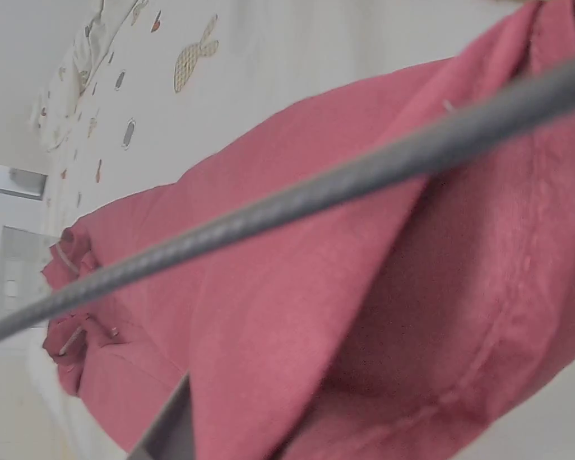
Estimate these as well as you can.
How far is the point at column 171, row 157 from where the picture was taken? Spell it out.

twenty-one centimetres

Which is at less depth: the point at column 451, row 15 or the point at column 139, row 155?

the point at column 451, row 15

How far into the scene is the point at column 412, row 23, counting from the camera? Spell it out.

thirteen centimetres

